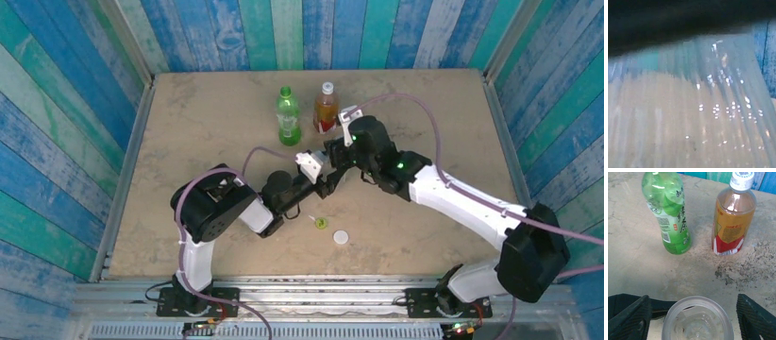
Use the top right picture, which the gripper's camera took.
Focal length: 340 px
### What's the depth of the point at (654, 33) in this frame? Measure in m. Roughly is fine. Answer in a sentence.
The camera is 0.04m from the point at (654, 33).

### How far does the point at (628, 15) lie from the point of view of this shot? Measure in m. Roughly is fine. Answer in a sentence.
The camera is 0.03m from the point at (628, 15).

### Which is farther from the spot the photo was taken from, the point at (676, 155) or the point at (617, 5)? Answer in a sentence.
The farther one is the point at (676, 155).

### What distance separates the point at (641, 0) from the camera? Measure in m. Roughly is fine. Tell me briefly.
About 0.03m.

